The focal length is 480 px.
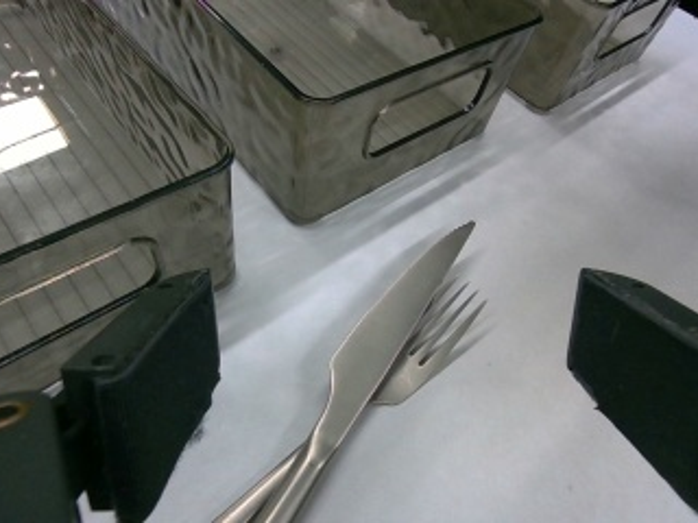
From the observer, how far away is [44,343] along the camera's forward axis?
156mm

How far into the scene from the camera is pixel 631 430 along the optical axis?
0.080 m

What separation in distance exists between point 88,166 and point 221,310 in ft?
0.344

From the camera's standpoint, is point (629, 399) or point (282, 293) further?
point (282, 293)

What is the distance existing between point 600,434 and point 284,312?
146 mm

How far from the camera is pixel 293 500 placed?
16.7cm

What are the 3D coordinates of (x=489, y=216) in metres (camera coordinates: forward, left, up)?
(0.261, -0.078, 0.025)

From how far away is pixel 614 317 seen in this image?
0.083 m

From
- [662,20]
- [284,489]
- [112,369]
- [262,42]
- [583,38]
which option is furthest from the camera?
[662,20]

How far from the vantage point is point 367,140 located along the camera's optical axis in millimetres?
213

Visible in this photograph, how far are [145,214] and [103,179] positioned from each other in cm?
11.2

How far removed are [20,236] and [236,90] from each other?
0.375ft

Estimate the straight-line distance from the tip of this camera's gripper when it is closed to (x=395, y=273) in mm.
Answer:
118

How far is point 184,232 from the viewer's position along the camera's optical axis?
6.37 inches

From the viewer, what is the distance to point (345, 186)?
0.766ft

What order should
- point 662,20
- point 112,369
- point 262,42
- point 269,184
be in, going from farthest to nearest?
point 662,20 → point 262,42 → point 269,184 → point 112,369

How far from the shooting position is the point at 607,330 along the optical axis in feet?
0.277

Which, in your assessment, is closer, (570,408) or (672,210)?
(570,408)

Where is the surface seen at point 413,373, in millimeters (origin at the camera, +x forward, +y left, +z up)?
(201, -27, -48)

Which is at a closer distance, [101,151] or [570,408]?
[570,408]

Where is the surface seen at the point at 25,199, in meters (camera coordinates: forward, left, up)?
(0.220, 0.149, 0.029)

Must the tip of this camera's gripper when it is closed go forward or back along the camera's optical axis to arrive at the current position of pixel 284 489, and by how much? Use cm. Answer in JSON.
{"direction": "forward", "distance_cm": 5.4}

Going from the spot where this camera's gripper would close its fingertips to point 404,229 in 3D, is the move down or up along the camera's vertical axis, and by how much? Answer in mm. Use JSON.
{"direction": "up", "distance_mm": 24}

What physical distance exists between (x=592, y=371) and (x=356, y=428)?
11.5cm

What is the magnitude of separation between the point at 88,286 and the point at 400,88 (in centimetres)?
15.5

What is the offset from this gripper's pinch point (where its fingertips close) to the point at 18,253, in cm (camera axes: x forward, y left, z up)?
(0.9, 9.7, 1.0)

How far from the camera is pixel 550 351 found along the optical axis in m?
0.218
